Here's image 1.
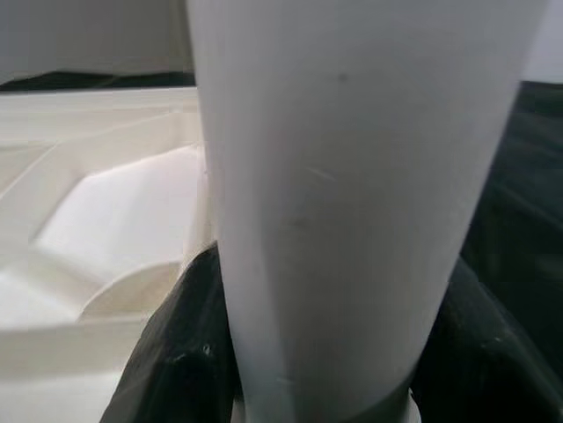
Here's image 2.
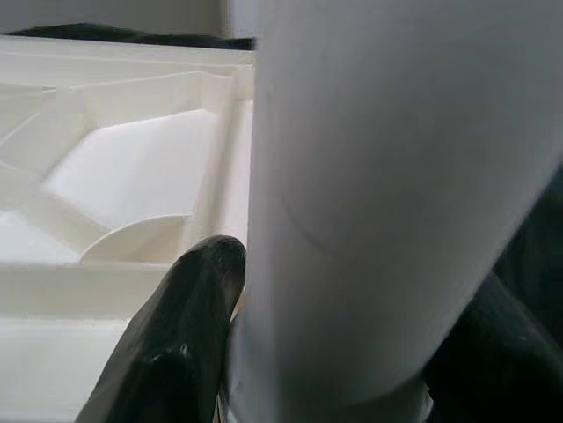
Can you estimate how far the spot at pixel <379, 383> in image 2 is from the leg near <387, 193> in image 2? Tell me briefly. Looks like 1.2 inches.
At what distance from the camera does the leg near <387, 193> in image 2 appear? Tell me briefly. Close to 2.2 inches.
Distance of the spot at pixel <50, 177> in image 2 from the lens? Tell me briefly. About 10.2 inches from the camera.
